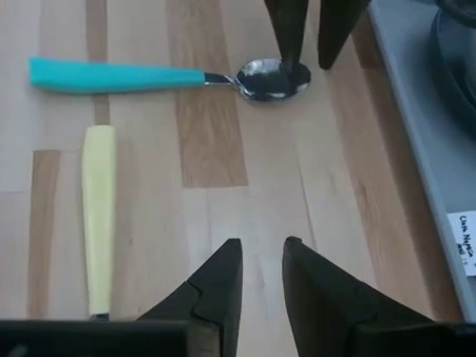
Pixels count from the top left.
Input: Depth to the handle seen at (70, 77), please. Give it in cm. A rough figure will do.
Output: roughly 21 cm
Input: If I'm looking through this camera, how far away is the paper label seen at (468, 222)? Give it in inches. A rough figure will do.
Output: roughly 11 in
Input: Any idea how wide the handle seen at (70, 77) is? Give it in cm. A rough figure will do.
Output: roughly 2 cm
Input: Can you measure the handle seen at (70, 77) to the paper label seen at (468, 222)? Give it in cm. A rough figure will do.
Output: roughly 31 cm
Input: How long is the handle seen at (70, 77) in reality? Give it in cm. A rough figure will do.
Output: roughly 11 cm
